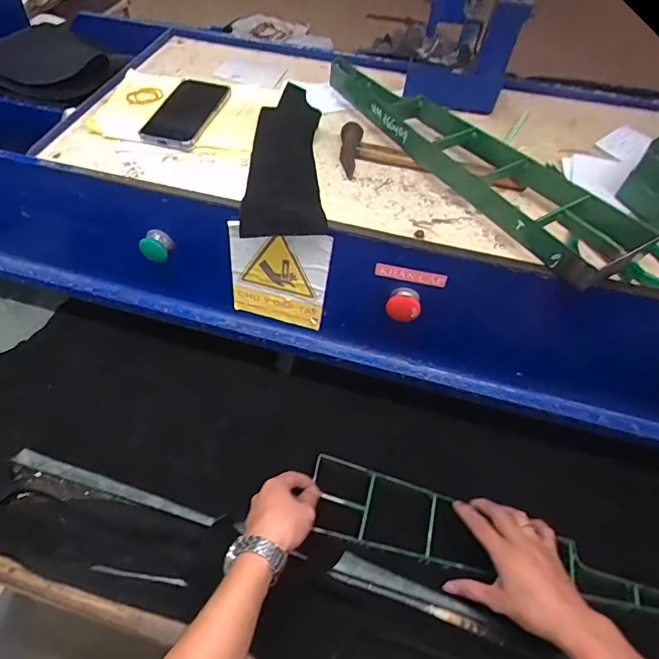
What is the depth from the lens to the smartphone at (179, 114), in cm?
65.0
